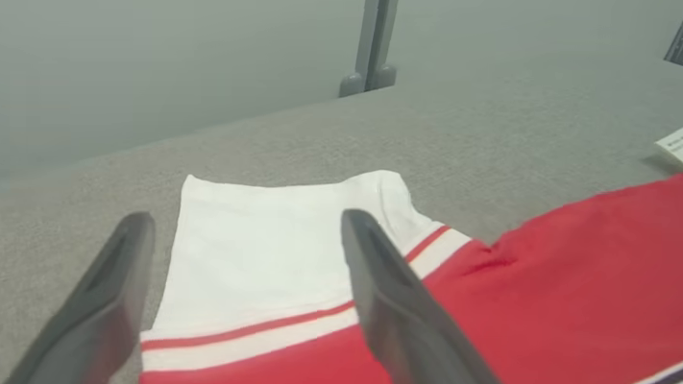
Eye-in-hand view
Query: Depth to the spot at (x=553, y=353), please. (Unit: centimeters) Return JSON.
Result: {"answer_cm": 21.4}
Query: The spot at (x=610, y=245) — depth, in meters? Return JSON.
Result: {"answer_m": 0.268}
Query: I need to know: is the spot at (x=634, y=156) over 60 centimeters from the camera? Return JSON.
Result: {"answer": false}
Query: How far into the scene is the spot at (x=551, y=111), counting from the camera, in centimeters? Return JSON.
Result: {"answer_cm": 41.7}
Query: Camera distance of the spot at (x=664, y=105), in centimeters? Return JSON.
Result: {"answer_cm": 45.8}
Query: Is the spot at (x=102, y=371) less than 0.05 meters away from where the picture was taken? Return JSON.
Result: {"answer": false}
